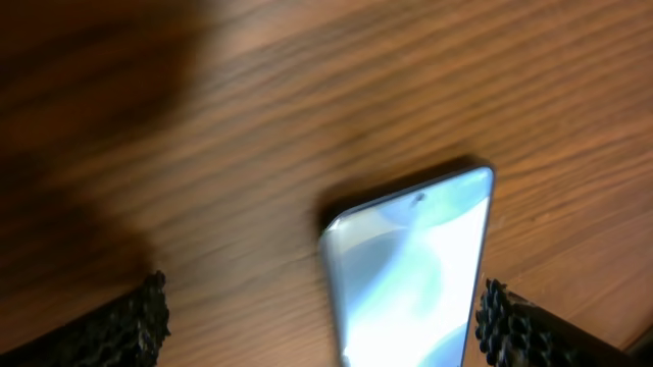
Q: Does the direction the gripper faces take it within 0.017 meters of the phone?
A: No
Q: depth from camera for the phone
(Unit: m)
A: 0.133
